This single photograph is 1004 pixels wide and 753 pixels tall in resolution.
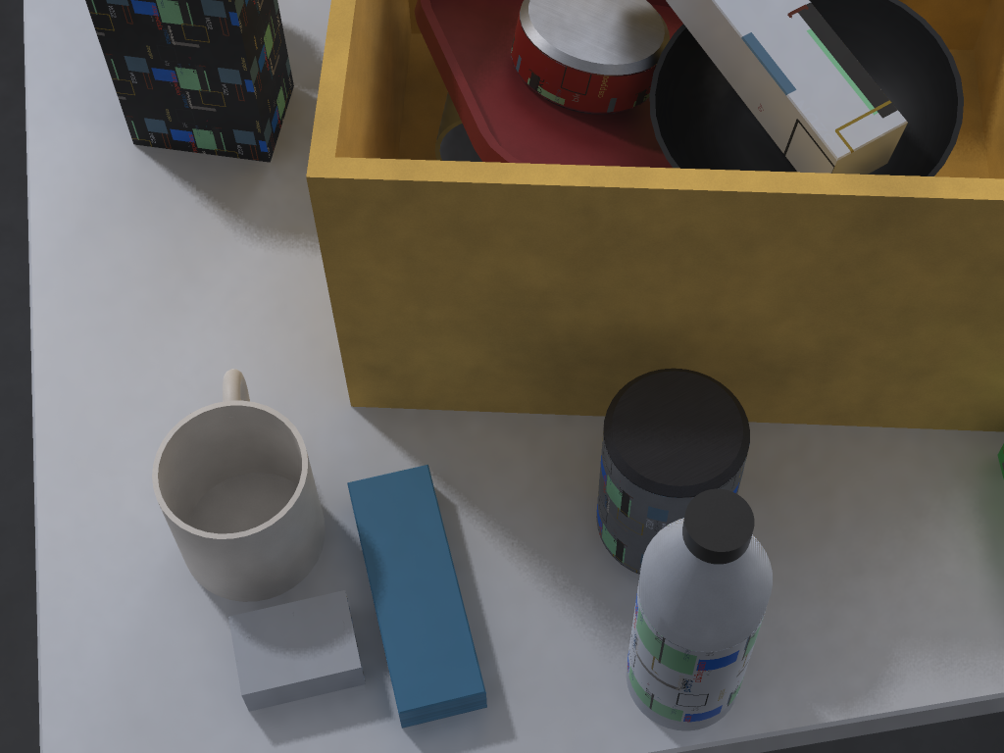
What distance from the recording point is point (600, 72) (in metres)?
0.868

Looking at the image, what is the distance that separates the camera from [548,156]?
2.816 feet

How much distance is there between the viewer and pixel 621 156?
87.8 cm

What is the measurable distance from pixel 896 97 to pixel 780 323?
147mm

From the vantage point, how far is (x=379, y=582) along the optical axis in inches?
34.08

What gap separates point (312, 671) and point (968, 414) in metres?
0.394

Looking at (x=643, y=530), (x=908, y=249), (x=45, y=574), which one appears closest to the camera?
(x=908, y=249)

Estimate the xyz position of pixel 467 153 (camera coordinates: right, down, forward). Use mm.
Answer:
(-22, -141, 1023)

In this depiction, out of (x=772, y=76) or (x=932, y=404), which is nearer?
(x=772, y=76)

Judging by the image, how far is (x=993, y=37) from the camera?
40.33 inches

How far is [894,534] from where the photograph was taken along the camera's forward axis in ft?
2.959

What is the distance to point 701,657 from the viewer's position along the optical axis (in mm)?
754

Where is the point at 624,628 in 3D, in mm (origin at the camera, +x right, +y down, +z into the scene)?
(66, 137, 876)

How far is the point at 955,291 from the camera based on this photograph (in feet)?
2.666

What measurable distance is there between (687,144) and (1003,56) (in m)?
0.253

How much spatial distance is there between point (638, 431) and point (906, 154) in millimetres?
214

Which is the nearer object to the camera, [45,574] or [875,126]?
[875,126]

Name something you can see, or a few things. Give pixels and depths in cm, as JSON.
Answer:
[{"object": "block", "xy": [296, 650], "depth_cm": 84.6}, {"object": "can", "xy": [665, 455], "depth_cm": 80.5}]
